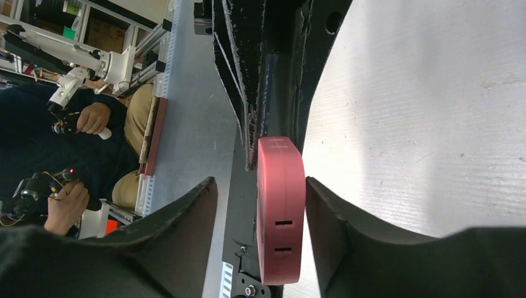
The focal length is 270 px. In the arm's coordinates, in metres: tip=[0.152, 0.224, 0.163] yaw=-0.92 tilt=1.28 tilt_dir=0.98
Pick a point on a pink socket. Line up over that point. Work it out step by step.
Pink socket: pixel (281, 186)
Where the gripper would land: (380, 197)
Offset right in the image ~ 0.029 m, ignoring height (the point only appears left of the landing spot because of the viewpoint)
Offset up in the image ~ -0.006 m, ignoring height (the point only appears above the landing spot because of the viewpoint)
Image right, in the arm's axes = (cos(yaw), sin(yaw)) = (cos(-0.92), sin(-0.92)) = (0.606, -0.796)
Image up, in the arm's axes = (-sin(yaw), cos(yaw)) = (0.796, 0.606)
Move = offset right * image right + offset up * image up = 0.029 * (0.606, -0.796) + (-0.006) * (0.796, 0.606) = (0.013, -0.027) m
Goal = tip + move = (0.152, 0.224) + (0.013, -0.027) = (0.165, 0.197) m
Distance to move = sqrt(0.013**2 + (-0.027)**2) = 0.030 m
Lined up before the move (within 0.02 m)? 0.030 >= 0.02, so no
